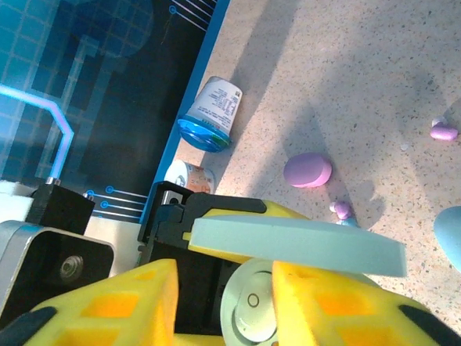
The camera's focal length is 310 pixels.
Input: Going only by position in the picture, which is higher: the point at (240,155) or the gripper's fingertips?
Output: In the picture, the point at (240,155) appears higher than the gripper's fingertips.
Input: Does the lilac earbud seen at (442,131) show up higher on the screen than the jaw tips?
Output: Yes.
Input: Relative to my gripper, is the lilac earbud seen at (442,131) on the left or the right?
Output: Going by the photo, right.
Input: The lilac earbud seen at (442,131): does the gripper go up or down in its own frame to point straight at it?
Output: Go down.
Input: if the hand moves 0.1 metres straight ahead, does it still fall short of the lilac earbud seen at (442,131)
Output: yes
